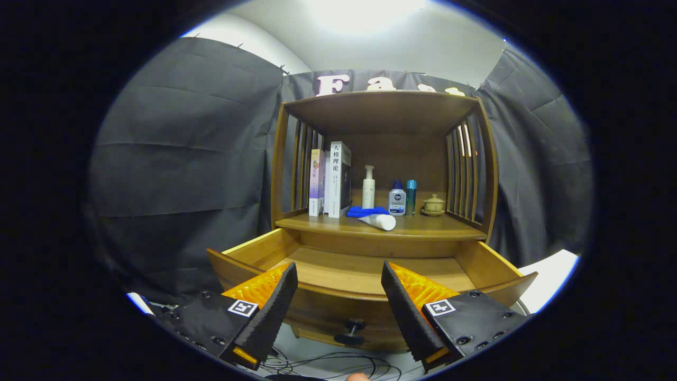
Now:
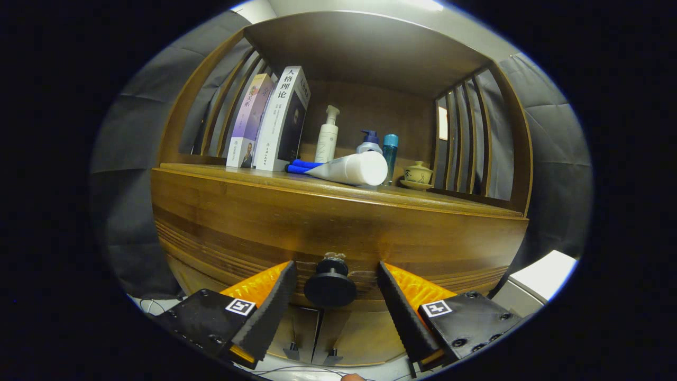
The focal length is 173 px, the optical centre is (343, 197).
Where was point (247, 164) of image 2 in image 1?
[321, 212]
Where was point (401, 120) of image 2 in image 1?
[420, 158]
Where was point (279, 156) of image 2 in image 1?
[341, 207]
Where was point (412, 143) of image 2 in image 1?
[431, 176]
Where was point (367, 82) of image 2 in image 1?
[391, 133]
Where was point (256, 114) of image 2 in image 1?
[321, 180]
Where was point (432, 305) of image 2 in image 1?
on the gripper
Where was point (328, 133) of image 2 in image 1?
[368, 185]
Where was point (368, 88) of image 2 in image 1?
[392, 138]
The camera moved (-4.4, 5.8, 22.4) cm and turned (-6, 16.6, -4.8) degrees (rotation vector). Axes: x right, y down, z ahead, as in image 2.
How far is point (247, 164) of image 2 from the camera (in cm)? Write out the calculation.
In image 1: (321, 212)
Lens distortion: too large to triangulate
Depth ~ 29.0 cm
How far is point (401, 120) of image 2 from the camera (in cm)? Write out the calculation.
In image 1: (420, 158)
Lens distortion: too large to triangulate
Depth ~ 47.0 cm
